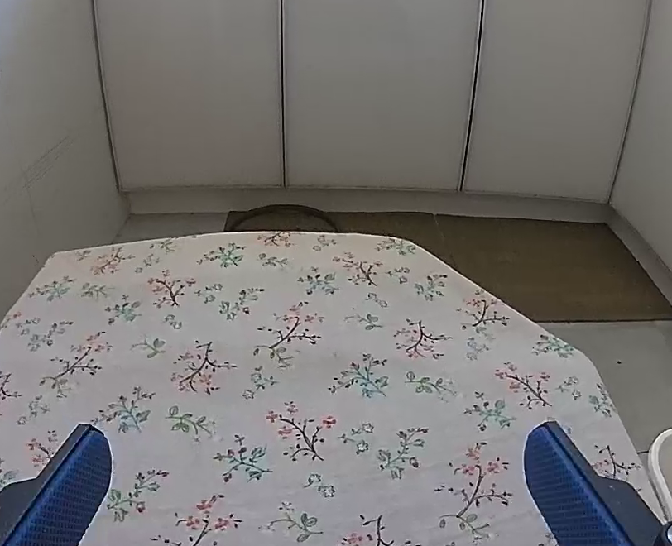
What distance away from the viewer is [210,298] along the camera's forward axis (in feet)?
1.625

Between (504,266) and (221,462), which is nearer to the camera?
(221,462)

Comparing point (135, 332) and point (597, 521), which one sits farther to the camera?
point (135, 332)

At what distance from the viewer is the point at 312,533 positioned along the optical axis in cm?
30.8

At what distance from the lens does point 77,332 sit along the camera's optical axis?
1.499 ft

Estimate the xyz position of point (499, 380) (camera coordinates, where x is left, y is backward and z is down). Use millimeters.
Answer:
(-145, -430, 94)

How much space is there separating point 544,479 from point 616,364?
2.823 ft

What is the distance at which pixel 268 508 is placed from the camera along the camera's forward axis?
0.324 metres

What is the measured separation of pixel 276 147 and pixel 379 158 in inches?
8.94

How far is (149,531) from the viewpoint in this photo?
0.979 ft

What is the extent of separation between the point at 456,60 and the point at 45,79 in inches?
31.33

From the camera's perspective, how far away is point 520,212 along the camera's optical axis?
3.935ft

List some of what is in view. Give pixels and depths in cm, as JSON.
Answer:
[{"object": "floral tablecloth", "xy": [255, 426], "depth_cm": 38.3}]

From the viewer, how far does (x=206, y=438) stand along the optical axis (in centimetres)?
37.1

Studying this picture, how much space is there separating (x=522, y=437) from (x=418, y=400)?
9.2 centimetres

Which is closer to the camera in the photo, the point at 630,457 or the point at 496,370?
the point at 630,457

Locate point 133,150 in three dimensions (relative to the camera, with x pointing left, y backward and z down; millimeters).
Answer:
(457, -1074, -280)

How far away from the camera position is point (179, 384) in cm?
41.1
